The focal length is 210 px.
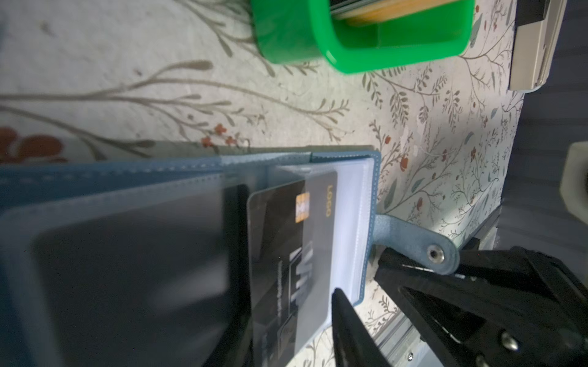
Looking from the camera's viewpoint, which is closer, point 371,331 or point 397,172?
point 397,172

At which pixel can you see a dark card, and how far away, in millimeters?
(280,254), 84 millimeters

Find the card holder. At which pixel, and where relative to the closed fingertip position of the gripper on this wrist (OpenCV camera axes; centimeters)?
(190, 165), offset (-3.5, -5.7, -2.4)

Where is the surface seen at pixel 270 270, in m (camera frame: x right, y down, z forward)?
(-0.009, 0.032, 0.082)

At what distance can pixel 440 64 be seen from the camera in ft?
0.547

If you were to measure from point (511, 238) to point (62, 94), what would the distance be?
733 millimetres

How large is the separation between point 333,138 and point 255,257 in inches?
2.73

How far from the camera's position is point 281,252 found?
8.4 centimetres

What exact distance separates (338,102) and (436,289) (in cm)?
11.2

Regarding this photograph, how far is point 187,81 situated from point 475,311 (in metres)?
0.164

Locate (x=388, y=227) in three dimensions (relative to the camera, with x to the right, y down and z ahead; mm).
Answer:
(63, 27, 137)

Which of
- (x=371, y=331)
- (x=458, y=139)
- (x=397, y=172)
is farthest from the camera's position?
(x=458, y=139)

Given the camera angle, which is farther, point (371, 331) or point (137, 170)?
point (371, 331)

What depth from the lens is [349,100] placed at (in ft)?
0.366

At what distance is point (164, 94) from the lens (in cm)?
6.3

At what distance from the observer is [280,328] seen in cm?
9.2

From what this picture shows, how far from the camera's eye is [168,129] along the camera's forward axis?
6.6 cm

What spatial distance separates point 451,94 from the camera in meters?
0.191

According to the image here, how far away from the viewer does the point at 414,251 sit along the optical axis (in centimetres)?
12.4
